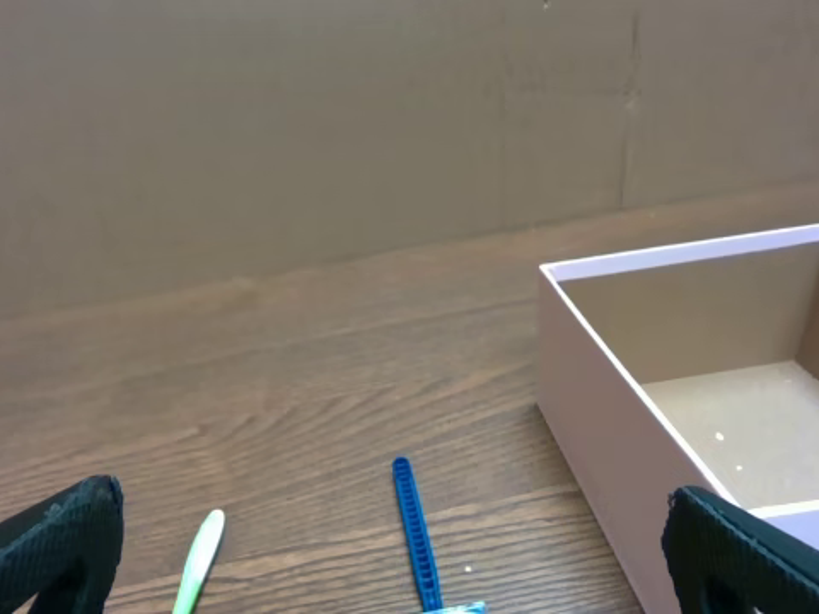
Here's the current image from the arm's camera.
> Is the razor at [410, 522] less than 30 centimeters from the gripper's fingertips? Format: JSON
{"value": true}
